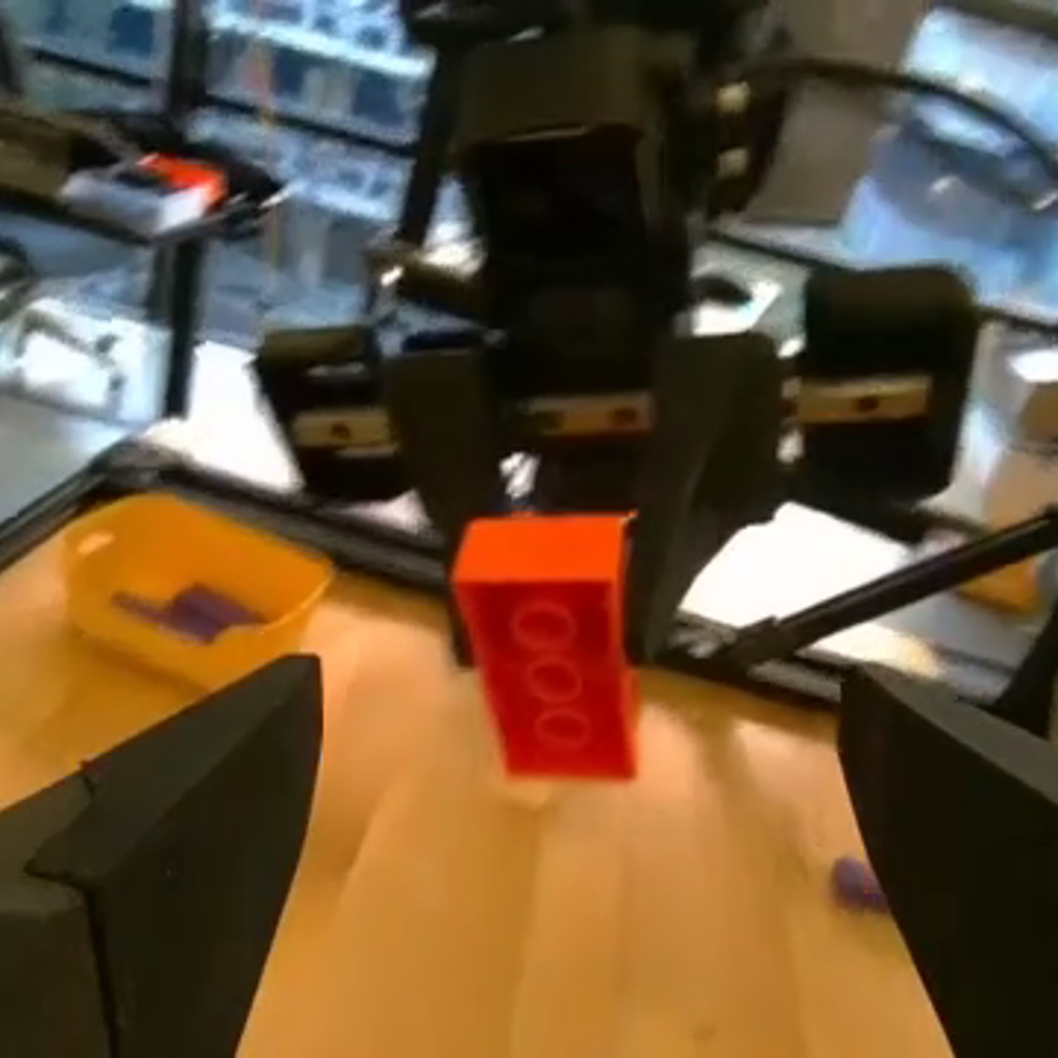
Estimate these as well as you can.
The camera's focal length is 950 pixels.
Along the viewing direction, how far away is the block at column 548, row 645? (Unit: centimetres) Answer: 20.5 cm
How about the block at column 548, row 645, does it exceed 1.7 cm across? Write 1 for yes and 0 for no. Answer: 1
